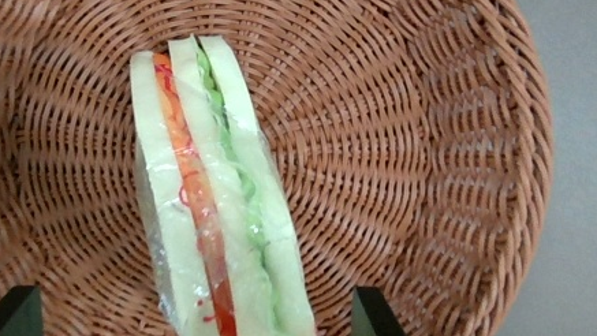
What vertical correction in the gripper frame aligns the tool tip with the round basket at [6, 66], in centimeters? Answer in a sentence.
It's 6.5 cm up.
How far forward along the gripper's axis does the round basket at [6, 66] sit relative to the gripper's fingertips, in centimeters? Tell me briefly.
Roughly 11.1 cm ahead of the tips.
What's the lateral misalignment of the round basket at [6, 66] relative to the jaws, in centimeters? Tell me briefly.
10.3 cm to the left or so.
